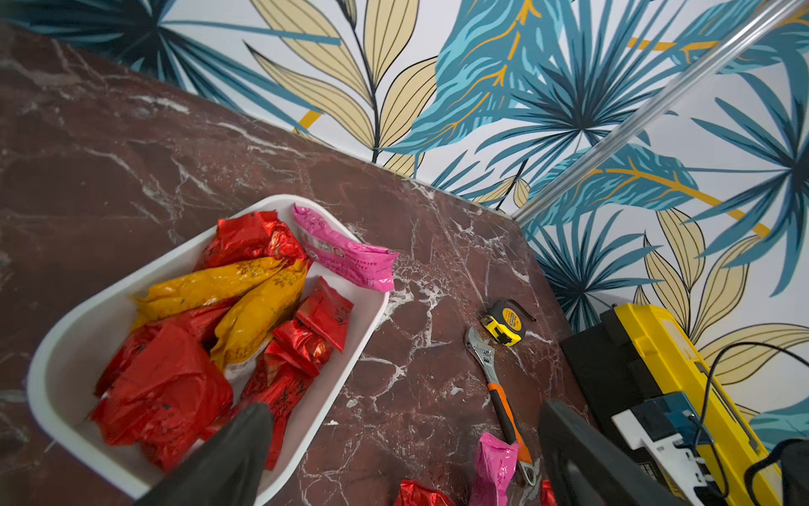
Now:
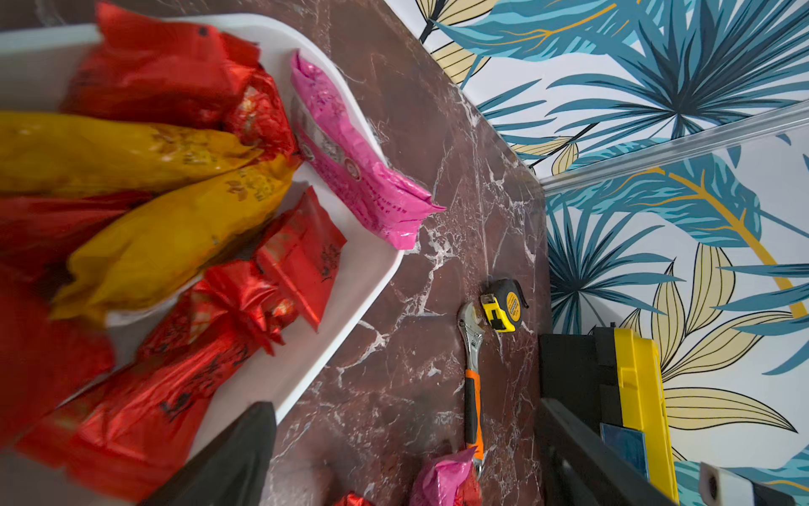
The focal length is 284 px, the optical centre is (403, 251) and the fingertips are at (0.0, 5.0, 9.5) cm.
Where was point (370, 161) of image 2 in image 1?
[346, 243]
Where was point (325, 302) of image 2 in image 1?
[344, 339]
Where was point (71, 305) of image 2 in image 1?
[217, 354]
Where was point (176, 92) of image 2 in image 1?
[244, 244]
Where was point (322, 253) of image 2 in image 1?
[336, 311]
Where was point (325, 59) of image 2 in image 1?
[310, 201]
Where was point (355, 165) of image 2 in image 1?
[339, 249]
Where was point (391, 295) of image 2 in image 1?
[399, 336]
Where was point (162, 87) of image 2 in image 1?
[239, 244]
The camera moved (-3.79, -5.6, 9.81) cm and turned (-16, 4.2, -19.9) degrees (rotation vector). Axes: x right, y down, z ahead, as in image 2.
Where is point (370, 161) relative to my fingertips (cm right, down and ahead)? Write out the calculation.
Match in image 1: (346, 243)
Lens distortion: small
With the camera's turn undone = (346, 243) rotated by (16, -4.2, 19.9) degrees = (341, 137)
Disparity in x = 341 - 370 = -29 px
Pixels from centre = 341 - 403 = -62 px
Depth = (focal length × move right - pixels from centre × move ahead) / disparity = (284 × (-3.79) - (-62) × 9.81) / (-29) = (-1076.36 - (-608.22)) / (-29) = -468.14 / (-29) = 16.1 cm
Right of the camera ≈ -1.9 cm
Down from the camera ≈ -4.7 cm
From the fingertips = (right, down, depth) - fingertips = (-1.9, -4.7, 16.1) - (0.0, 5.0, 9.5) = (-1.9, -9.7, 6.6) cm
Between the fingers? no
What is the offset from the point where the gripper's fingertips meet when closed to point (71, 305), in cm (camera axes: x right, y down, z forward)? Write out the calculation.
Match in image 1: (217, 354)
Lens distortion: small
With the camera's turn undone = (217, 354) rotated by (16, -4.2, 19.9) degrees = (181, 202)
Disparity in x = 181 - 71 = 110 px
Pixels from centre = 181 - 403 = -222 px
Depth = (focal length × move right - pixels from centre × move ahead) / disparity = (284 × (-3.79) - (-222) × 9.81) / 110 = (-1076.36 - (-2177.82)) / 110 = 1101.46 / 110 = 10.0 cm
Right of the camera = (x - centre x) × depth / focal length = (71 - 403) × 10.0 / 284 = -11.7 cm
Down from the camera = (y - centre y) × depth / focal length = (305 - 251) × 10.0 / 284 = 1.9 cm
From the fingertips = (right, down, depth) - fingertips = (-11.7, 1.9, 10.0) - (0.0, 5.0, 9.5) = (-11.7, -3.1, 0.5) cm
Between the fingers? no
